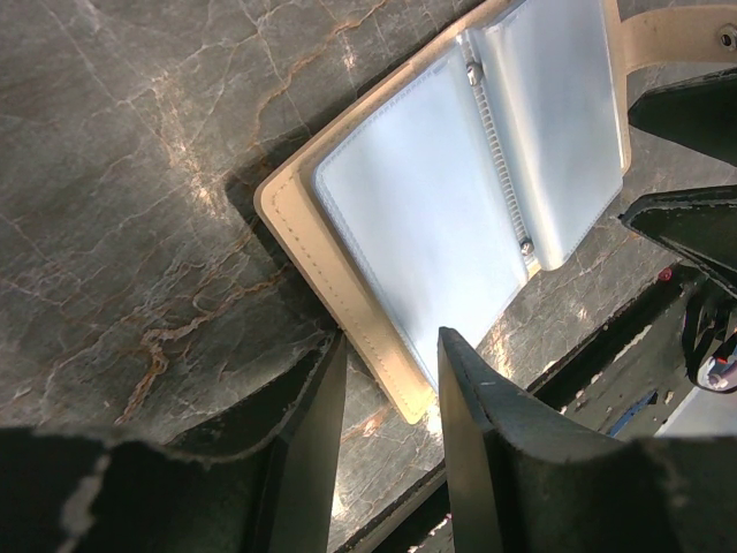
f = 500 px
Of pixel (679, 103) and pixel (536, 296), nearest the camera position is pixel (679, 103).
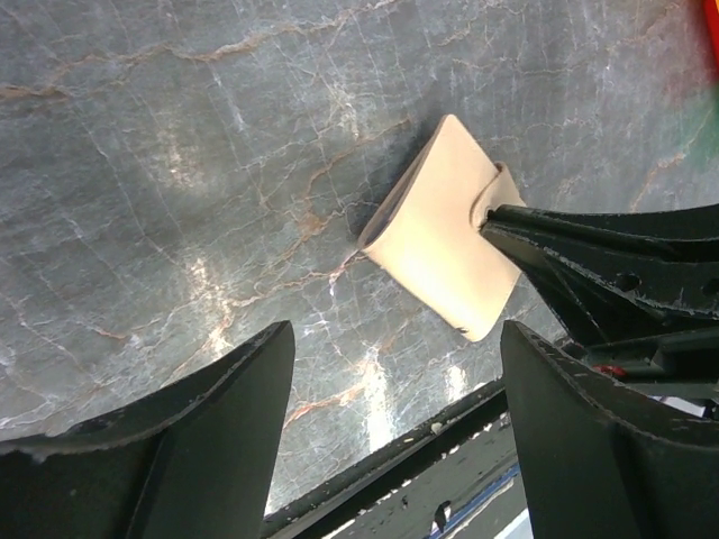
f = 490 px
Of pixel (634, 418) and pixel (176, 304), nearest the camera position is pixel (634, 418).
